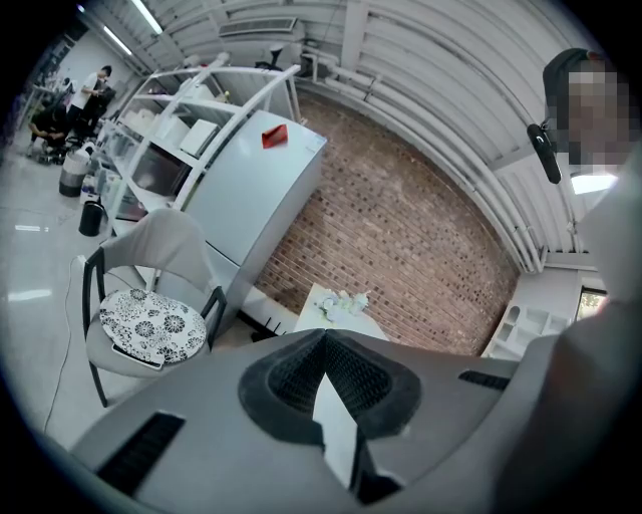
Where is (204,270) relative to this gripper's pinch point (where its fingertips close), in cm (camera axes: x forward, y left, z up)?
(47.1, 54.5, -2.3)

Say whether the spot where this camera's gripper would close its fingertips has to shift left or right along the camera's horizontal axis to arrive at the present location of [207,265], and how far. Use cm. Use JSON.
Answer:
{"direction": "left", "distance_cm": 53.3}

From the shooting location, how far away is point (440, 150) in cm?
112.4

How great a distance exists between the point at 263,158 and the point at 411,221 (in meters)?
1.386

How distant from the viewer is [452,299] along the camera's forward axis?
140.9 cm

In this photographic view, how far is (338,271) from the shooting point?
1.371 m

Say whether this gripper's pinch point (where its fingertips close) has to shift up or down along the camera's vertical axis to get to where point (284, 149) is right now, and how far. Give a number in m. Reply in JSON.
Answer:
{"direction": "up", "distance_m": 0.627}

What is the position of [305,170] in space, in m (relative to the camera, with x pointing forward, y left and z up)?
(0.764, 0.098, 0.455)

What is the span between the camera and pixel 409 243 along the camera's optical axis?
1379mm

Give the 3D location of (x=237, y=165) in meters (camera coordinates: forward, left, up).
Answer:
(0.718, 0.484, 0.499)

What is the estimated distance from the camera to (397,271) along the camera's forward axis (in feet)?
4.540

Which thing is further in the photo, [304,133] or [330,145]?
[330,145]

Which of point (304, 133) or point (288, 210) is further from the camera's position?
point (288, 210)

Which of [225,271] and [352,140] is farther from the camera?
[352,140]

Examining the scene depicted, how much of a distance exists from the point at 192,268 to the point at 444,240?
2091mm

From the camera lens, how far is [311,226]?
135.4 centimetres

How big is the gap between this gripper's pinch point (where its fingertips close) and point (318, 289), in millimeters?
993

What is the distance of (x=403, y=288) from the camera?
1.390 m

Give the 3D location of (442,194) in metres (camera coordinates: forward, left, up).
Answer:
(1.373, -1.327, 0.662)

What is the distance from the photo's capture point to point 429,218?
137.6cm

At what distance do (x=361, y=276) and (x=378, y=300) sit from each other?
301 millimetres

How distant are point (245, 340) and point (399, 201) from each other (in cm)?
193.1

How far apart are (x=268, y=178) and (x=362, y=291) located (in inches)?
47.10

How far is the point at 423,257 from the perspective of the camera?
1.386 m

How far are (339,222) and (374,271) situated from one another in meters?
0.563
